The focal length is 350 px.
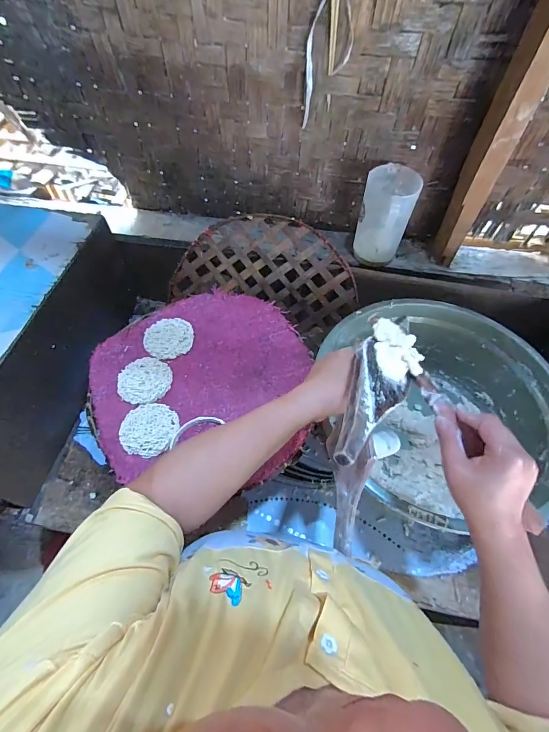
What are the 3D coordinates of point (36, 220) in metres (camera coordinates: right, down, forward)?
(-0.470, -0.289, 0.693)

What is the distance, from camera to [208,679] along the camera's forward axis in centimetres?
20.4

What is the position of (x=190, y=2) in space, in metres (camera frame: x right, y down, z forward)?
(-0.136, -0.586, 0.568)

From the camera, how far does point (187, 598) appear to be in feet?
0.82

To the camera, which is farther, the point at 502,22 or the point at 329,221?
the point at 329,221

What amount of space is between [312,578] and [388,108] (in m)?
0.77

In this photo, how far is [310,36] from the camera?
22.70 inches

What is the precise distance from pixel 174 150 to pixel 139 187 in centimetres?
15.9

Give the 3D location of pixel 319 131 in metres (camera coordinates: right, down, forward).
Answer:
(0.091, -0.471, 0.711)

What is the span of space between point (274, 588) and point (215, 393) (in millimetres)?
292

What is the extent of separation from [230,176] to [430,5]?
464mm

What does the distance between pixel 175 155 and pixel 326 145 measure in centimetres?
34.8

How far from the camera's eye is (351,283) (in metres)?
0.74

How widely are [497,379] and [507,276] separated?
0.28m

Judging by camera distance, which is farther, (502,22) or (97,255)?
(97,255)

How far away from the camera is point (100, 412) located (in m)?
0.51

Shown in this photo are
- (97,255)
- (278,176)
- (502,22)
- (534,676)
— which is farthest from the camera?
(278,176)

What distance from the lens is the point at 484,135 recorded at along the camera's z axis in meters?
0.63

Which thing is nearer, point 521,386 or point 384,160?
point 521,386

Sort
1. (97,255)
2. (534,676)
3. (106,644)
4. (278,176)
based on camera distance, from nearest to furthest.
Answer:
(106,644)
(534,676)
(97,255)
(278,176)

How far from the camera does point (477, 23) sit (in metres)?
0.54

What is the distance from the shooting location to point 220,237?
0.74m

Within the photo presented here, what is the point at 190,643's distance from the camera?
0.22 meters
